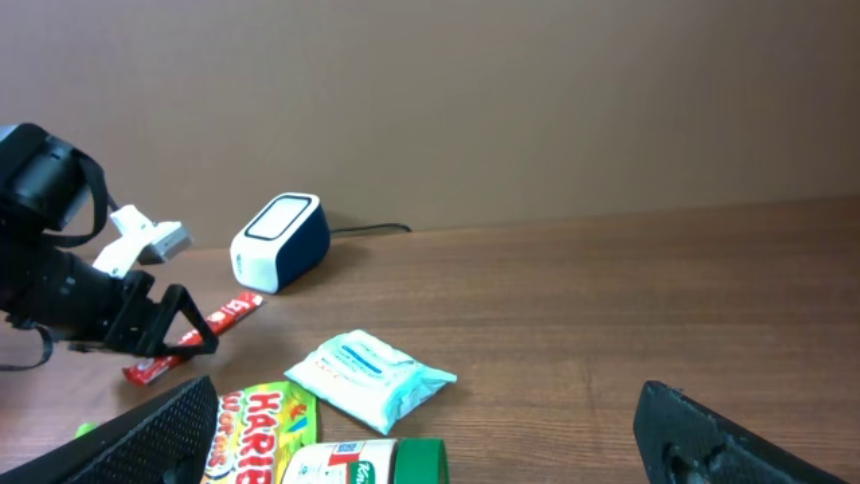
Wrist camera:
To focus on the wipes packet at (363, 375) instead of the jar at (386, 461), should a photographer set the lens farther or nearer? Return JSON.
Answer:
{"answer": "farther"}
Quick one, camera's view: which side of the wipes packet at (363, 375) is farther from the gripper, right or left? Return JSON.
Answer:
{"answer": "left"}
